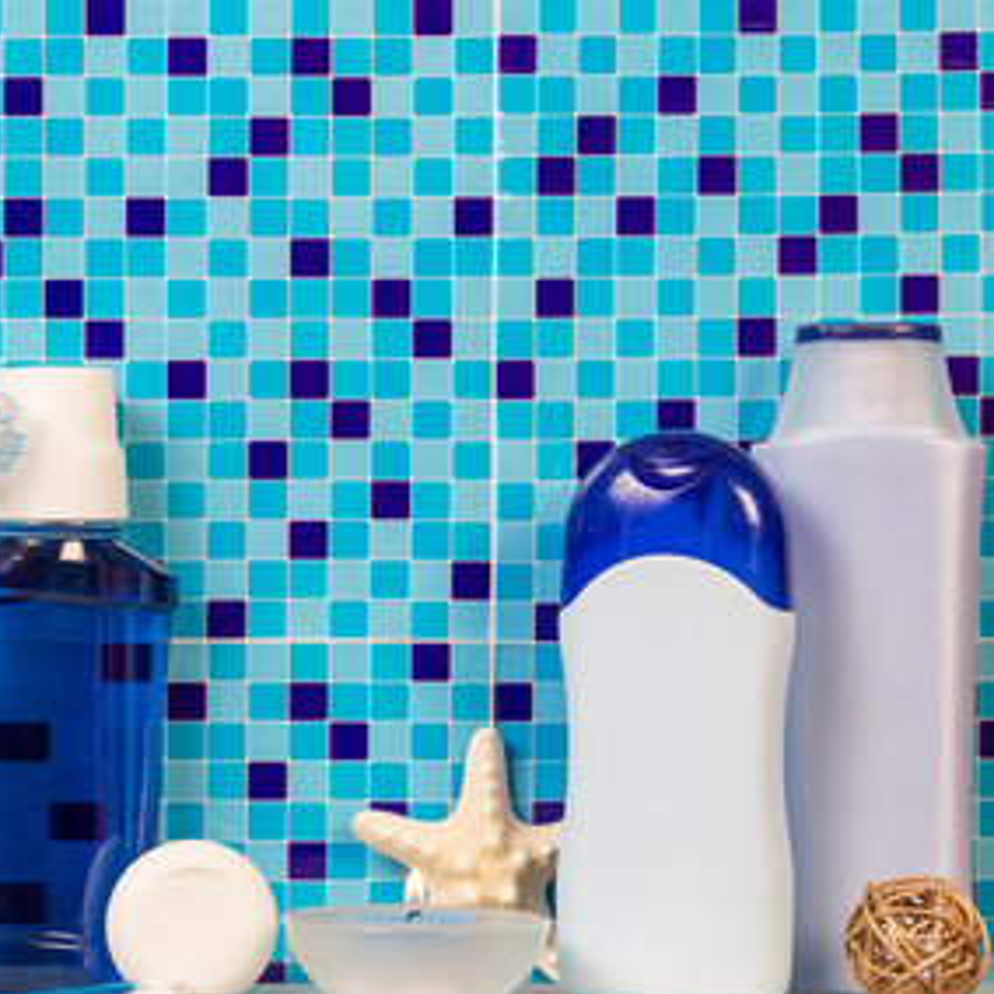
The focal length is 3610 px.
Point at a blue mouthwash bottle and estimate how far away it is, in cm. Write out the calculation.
Position in the image: (47, 705)
Edge pixels: (26, 985), (75, 369)
Size in the image = sqrt((75 - 26)**2 + (985 - 369)**2) = 618 px
Actual size ~ 18.9 cm
Depth = focal length * actual size / size in the image = 3610 * 18.9 / 618 = 110.4 cm
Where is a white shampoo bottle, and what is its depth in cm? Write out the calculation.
Position in the image: (876, 621)
Edge pixels: (855, 992), (883, 327)
Size in the image = sqrt((883 - 855)**2 + (992 - 327)**2) = 666 px
Actual size ~ 20.1 cm
Depth = focal length * actual size / size in the image = 3610 * 20.1 / 666 = 109.0 cm
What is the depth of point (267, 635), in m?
1.154
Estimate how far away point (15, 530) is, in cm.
110.6
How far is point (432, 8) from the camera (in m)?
1.154
